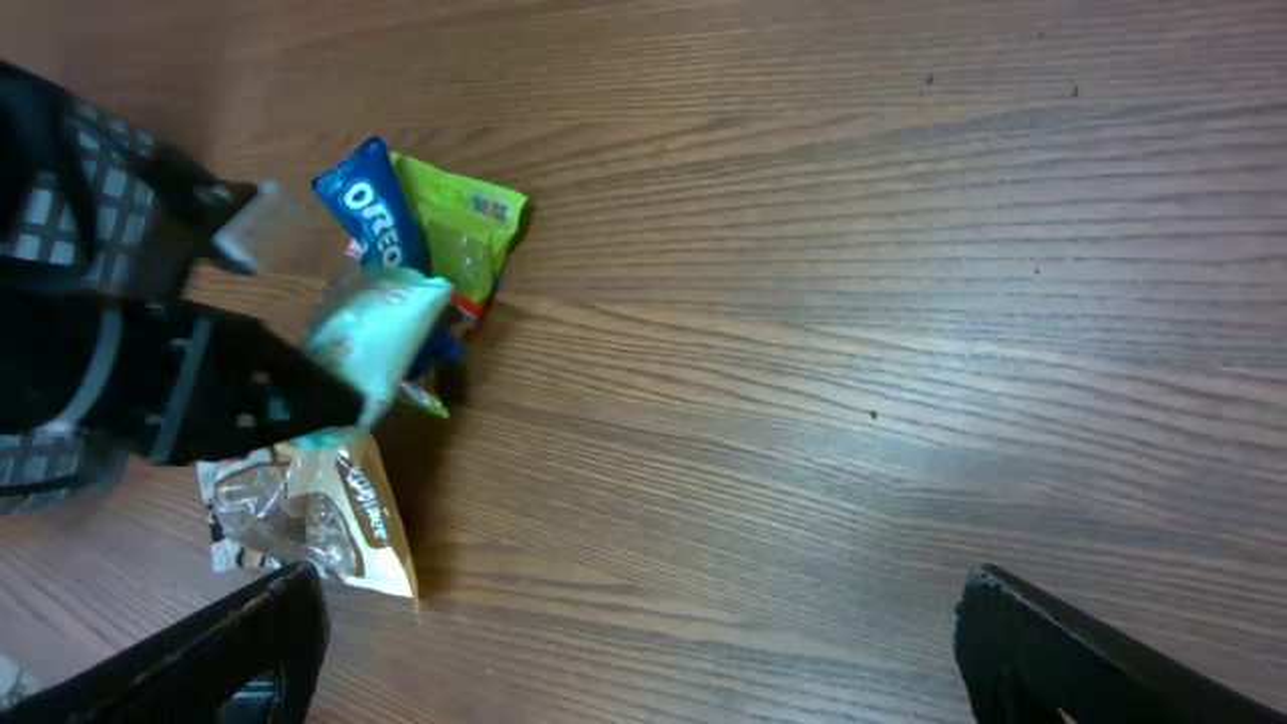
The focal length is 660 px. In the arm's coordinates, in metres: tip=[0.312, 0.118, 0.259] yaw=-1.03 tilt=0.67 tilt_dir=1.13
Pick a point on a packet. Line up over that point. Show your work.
Packet: pixel (302, 505)
Spot straight below the gripper: (849, 481)
Gap right in the picture ≈ -0.346 m
Gap up in the picture ≈ -0.024 m
Picture right, in the arm's axes = (cos(yaw), sin(yaw)) = (cos(-1.03), sin(-1.03)) = (0.515, -0.857)
Picture up, in the arm's axes = (-sin(yaw), cos(yaw)) = (0.857, 0.515)
Move = gap right × picture right + gap up × picture up = -0.346 × (0.515, -0.857) + (-0.024) × (0.857, 0.515) = (-0.199, 0.284) m
Target = tip + move = (0.312, 0.118) + (-0.199, 0.284) = (0.113, 0.402) m
Length of the move = √((-0.199)² + 0.284²) = 0.347 m
Already lined up (within 0.02 m)? 0.347 ≥ 0.02, so no
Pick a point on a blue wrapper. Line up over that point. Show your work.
Blue wrapper: pixel (358, 192)
Spot straight below the gripper: (849, 481)
Gap right in the picture ≈ -0.294 m
Gap up in the picture ≈ 0.181 m
Picture right, in the arm's axes = (cos(yaw), sin(yaw)) = (cos(-1.03), sin(-1.03)) = (0.515, -0.857)
Picture up, in the arm's axes = (-sin(yaw), cos(yaw)) = (0.857, 0.515)
Move = gap right × picture right + gap up × picture up = -0.294 × (0.515, -0.857) + 0.181 × (0.857, 0.515) = (0.004, 0.345) m
Target = tip + move = (0.312, 0.118) + (0.004, 0.345) = (0.316, 0.463) m
Length of the move = √(0.004² + 0.345²) = 0.345 m
Already lined up (within 0.02 m)? 0.345 ≥ 0.02, so no
